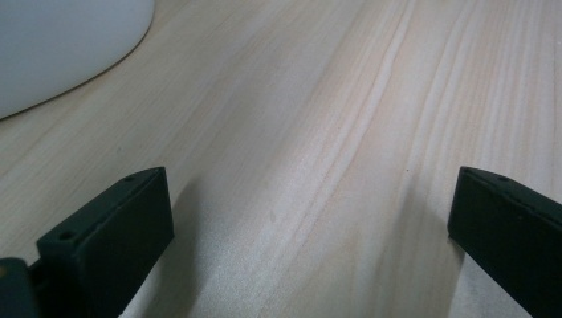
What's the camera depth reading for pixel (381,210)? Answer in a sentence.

The camera sees pixel (381,210) at a depth of 10.2 centimeters.

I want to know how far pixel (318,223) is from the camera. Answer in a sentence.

Pixel (318,223) has a depth from the camera of 10.0 centimeters.

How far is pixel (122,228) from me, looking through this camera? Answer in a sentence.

In this image, the depth of pixel (122,228) is roughly 6.3 centimeters.

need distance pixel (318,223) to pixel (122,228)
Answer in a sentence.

Going straight from pixel (318,223) to pixel (122,228) covers 6.1 centimeters.

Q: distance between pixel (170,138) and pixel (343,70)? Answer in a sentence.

The distance of pixel (170,138) from pixel (343,70) is about 8.2 centimeters.

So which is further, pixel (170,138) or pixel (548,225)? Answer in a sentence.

Between pixel (170,138) and pixel (548,225), the greater distance from the camera belongs to pixel (170,138).

